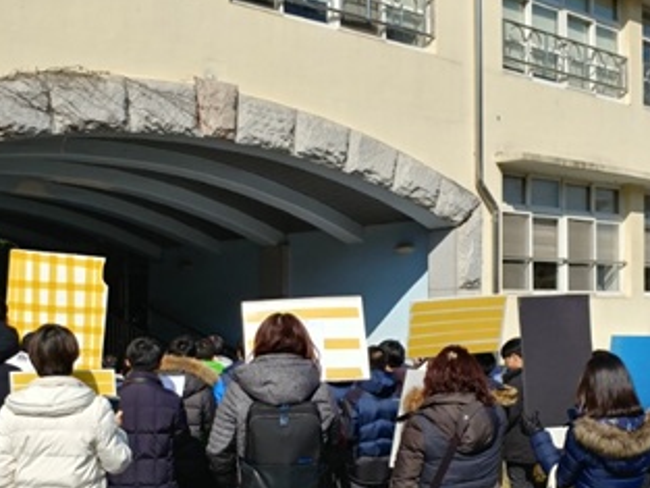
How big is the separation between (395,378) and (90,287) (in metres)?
2.59

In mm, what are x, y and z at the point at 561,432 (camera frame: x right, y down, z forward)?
(1345, 1073, 5474)

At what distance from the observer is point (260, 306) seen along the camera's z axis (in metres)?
6.68

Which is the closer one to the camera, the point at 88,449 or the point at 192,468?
the point at 88,449

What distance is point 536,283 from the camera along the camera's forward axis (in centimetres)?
1443

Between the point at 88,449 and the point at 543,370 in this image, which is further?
the point at 543,370

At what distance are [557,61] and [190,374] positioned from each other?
9748 mm

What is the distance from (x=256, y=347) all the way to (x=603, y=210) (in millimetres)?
12292

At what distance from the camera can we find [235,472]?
179 inches

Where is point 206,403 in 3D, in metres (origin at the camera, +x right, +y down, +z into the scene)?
(-0.87, 1.17, 7.08)

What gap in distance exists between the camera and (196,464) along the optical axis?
711 centimetres

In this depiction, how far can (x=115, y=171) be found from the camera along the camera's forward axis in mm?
12131

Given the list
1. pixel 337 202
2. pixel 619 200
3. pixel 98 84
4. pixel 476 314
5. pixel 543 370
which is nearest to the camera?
pixel 543 370

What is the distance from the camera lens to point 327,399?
4.51 m

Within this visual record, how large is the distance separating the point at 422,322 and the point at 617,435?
2403 mm

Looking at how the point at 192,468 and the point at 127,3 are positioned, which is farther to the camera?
the point at 127,3

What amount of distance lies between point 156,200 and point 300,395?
9541mm

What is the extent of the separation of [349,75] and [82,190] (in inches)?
164

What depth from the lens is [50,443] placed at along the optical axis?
441 centimetres

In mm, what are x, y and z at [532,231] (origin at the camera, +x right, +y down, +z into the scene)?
(3035, -173, 14331)

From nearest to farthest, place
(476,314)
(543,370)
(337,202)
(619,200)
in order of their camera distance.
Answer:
(543,370), (476,314), (337,202), (619,200)

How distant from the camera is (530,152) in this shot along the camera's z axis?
13.9 metres

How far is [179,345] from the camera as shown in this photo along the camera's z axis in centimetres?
814
